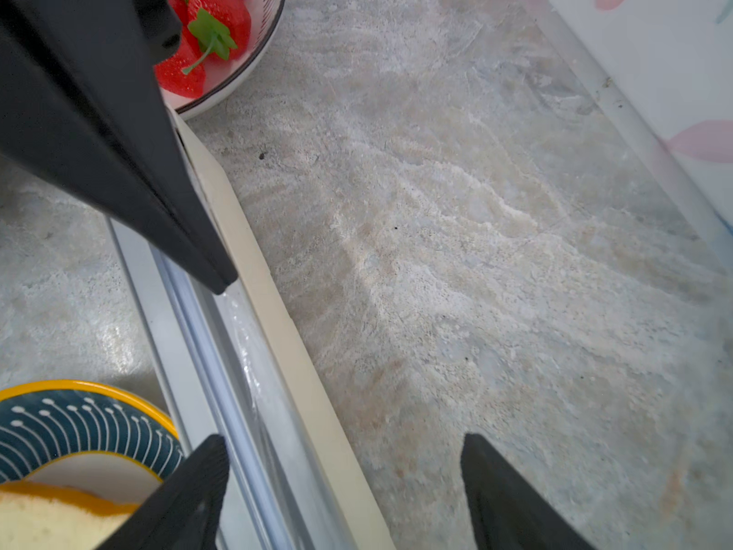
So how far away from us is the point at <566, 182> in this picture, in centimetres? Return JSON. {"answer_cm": 21.6}
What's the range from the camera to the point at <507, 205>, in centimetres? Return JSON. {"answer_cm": 21.2}
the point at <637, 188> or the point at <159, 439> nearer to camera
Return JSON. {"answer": "point at <159, 439>"}
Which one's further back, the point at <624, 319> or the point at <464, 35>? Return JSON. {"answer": "point at <464, 35>"}
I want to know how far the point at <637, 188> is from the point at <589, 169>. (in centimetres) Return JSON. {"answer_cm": 3.2}
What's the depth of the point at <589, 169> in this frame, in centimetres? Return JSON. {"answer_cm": 21.9}
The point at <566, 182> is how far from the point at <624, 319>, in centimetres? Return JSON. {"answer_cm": 9.0}
